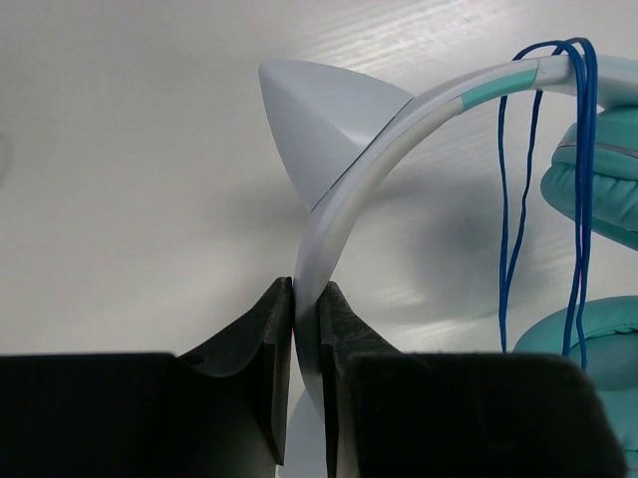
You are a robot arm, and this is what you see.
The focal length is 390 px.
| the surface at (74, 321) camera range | 10 in |
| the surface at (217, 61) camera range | 9 in |
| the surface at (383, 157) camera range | 5 in |
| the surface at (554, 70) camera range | 4 in |
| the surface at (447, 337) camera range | 10 in |
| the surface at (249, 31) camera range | 9 in |
